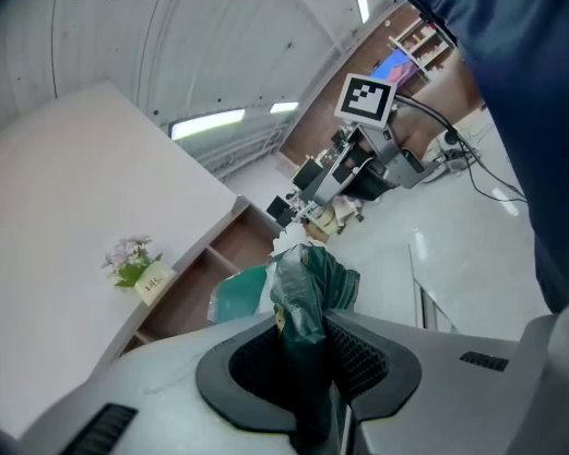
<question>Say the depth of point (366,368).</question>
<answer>2.3 in</answer>
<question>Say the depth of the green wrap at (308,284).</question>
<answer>4.0 in</answer>
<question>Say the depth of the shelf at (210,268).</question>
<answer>23.3 in</answer>
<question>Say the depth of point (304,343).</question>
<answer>3.2 in</answer>
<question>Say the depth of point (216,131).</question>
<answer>101.0 in</answer>
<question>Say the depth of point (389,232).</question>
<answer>67.1 in</answer>
